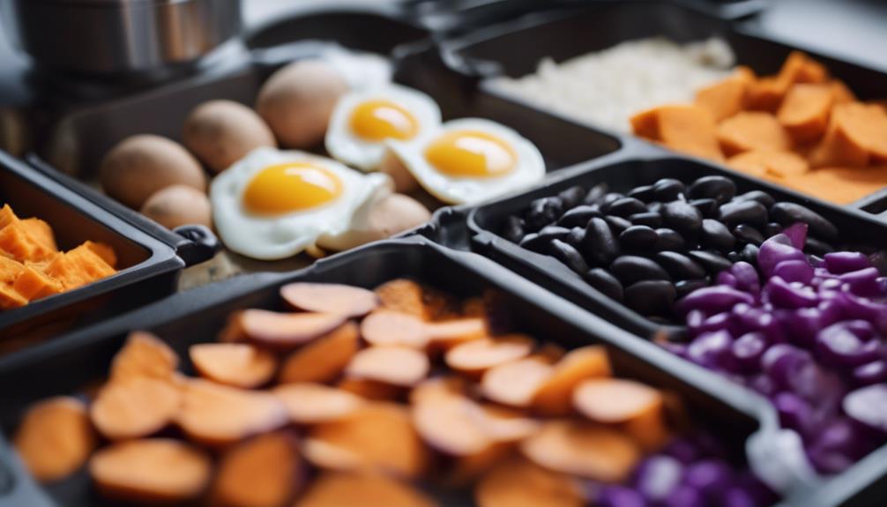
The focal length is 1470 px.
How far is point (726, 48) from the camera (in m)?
0.897
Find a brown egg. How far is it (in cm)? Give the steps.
Position in the image: (148, 168)
Edges: (99, 173), (199, 164)
Apparent size = √((199 − 99)² + (173 − 164)²) = 100 px
True size ≈ 5.0 cm
Depth = focal length × true size / apparent size = 1470 × 5.0 / 100 = 73.5 cm
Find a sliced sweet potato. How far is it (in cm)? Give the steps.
Position in the image: (583, 451)
Edges: (524, 441), (639, 458)
Apparent size = √((639 − 524)² + (458 − 441)²) = 116 px
True size ≈ 4.1 cm
Depth = focal length × true size / apparent size = 1470 × 4.1 / 116 = 52.0 cm
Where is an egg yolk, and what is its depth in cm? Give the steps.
Position in the image: (290, 189)
Edges: (243, 195), (340, 181)
Apparent size = √((340 − 243)² + (195 − 181)²) = 98 px
True size ≈ 4.6 cm
Depth = focal length × true size / apparent size = 1470 × 4.6 / 98 = 69.0 cm
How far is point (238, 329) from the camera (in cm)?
56.4
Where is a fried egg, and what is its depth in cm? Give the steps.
Position in the image: (287, 201)
Edges: (212, 213), (391, 183)
Apparent size = √((391 − 212)² + (213 − 183)²) = 181 px
True size ≈ 8.4 cm
Depth = focal length × true size / apparent size = 1470 × 8.4 / 181 = 68.2 cm
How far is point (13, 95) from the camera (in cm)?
76.7
